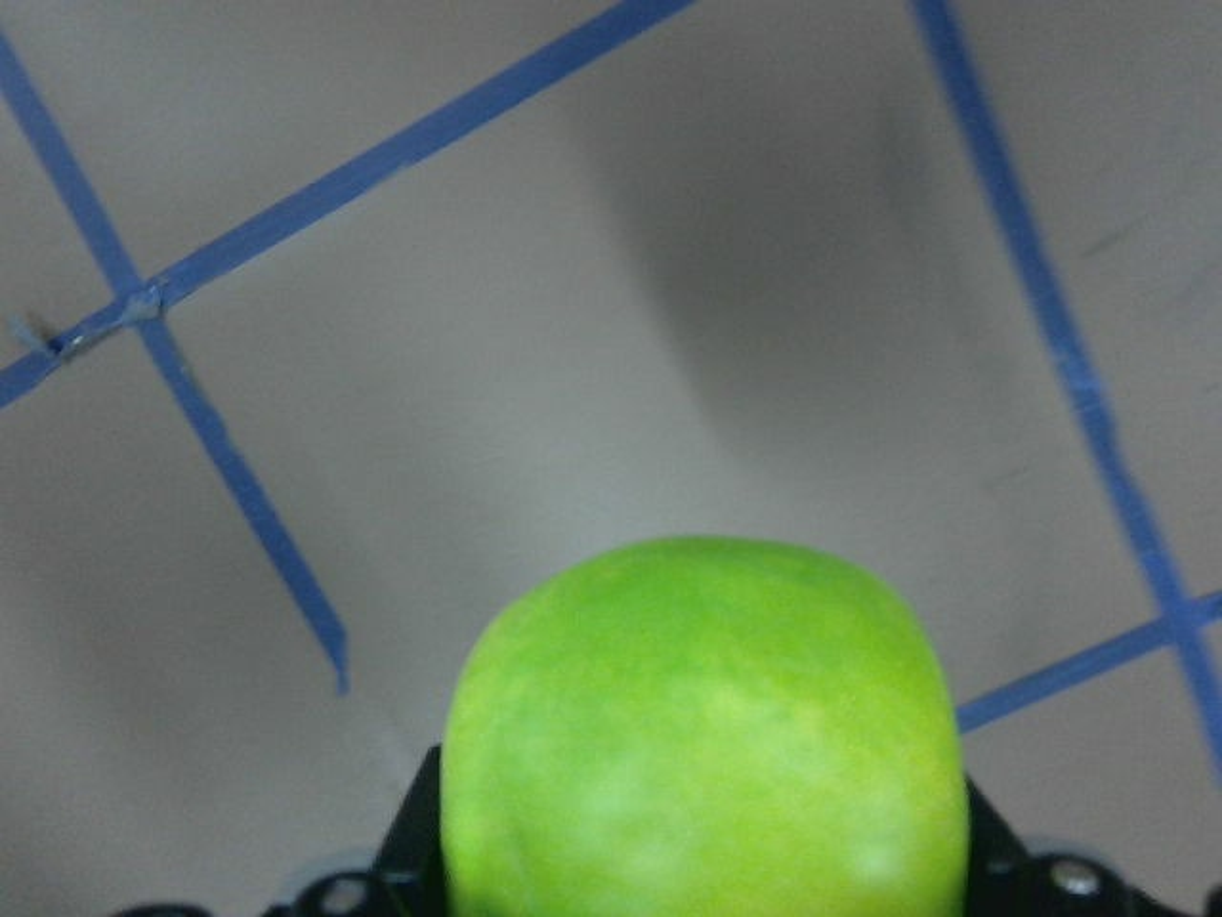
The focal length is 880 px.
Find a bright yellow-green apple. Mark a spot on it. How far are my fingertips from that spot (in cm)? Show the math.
Where the fingertips would meet: pixel (682, 784), depth ≈ 16.0 cm
Bright yellow-green apple: pixel (701, 726), depth ≈ 11.7 cm
Forward = object depth − fingertip depth = 11.7 − 16.0 = -4.3 cm
Right of the fingertips ≈ 0.0 cm
Down from the fingertips ≈ -2.4 cm
Distance = √(forward² + right² + down²) = √((-4.3)² + 0.0² + (-2.4)²) = 4.9 cm
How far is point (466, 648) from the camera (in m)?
0.288
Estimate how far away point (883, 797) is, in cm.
11.4
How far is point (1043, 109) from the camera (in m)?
0.248
